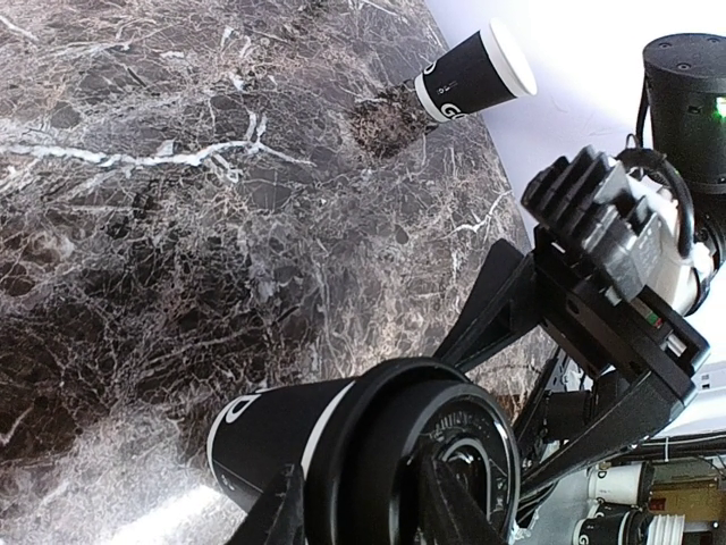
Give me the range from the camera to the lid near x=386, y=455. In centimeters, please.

8.9 cm.

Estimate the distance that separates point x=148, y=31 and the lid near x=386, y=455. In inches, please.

10.0 in.

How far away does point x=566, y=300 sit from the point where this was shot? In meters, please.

0.154 m.

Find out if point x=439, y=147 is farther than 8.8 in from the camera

Yes.

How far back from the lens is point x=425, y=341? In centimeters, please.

30.2 cm.

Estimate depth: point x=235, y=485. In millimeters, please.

133 mm.

